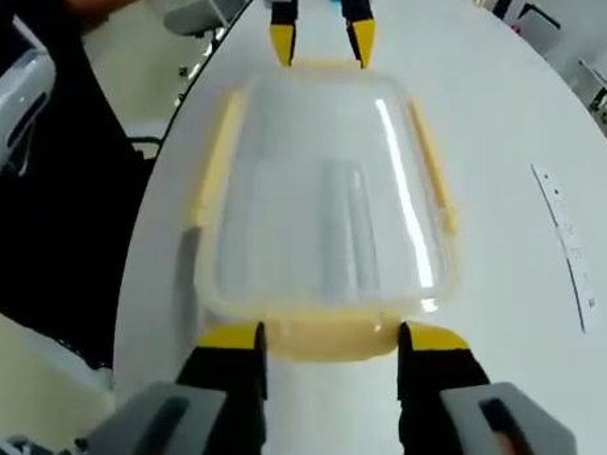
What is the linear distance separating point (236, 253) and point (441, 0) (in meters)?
1.359

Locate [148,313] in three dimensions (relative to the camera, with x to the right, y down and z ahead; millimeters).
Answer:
(-150, 85, 228)

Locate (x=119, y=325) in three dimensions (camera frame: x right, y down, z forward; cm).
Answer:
(-18.4, 10.0, 21.9)

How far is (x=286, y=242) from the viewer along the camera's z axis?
9.90 inches

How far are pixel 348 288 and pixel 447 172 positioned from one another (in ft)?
0.687

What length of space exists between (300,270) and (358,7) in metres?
0.238

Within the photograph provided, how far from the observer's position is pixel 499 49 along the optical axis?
1.965 feet

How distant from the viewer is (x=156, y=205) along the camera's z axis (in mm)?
280

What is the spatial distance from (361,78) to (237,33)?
1.383 feet

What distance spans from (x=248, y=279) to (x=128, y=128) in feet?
1.951

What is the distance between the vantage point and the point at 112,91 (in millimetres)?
1546

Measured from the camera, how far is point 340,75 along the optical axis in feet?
0.724

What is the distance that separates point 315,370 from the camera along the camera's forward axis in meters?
0.216

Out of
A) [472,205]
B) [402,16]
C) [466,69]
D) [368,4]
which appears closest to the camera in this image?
[368,4]

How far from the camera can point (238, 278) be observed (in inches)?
9.19

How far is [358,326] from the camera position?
0.119 meters

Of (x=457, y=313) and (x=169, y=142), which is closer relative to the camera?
(x=457, y=313)

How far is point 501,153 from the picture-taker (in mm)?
349

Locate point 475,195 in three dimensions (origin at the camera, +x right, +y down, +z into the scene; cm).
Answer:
(22.2, -3.9, 30.7)

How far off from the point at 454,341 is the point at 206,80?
0.464 meters

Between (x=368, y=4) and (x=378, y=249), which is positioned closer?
(x=368, y=4)

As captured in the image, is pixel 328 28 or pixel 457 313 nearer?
pixel 457 313

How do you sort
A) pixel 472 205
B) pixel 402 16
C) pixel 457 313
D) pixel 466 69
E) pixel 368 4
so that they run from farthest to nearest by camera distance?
1. pixel 402 16
2. pixel 466 69
3. pixel 472 205
4. pixel 457 313
5. pixel 368 4
